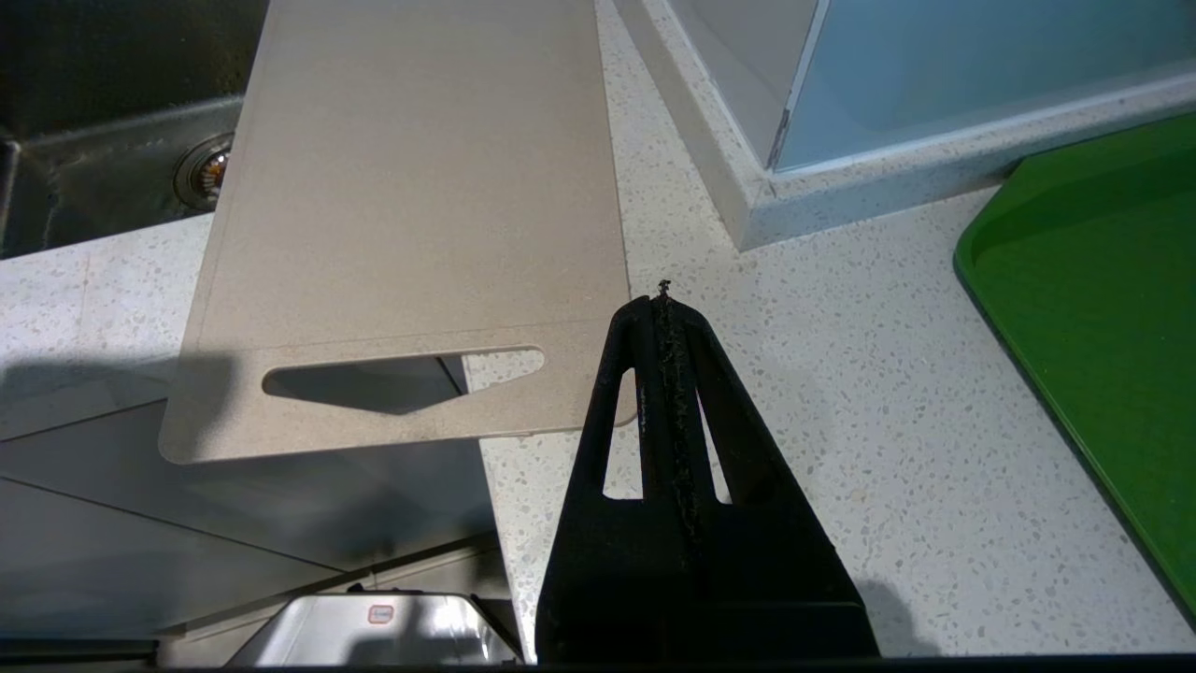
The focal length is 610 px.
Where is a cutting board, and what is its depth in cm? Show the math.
Pixel: (417, 239)
Opposite edges: (211, 231), (620, 231)
Span in pixels = 620 - 211 = 409 px
Actual span ≈ 24.9 cm
Distance from the camera = focal length * actual span / span in pixels = 610 * 24.9 / 409 = 37.1 cm
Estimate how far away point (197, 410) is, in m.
0.316
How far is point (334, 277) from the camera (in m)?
0.348
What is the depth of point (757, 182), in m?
0.318
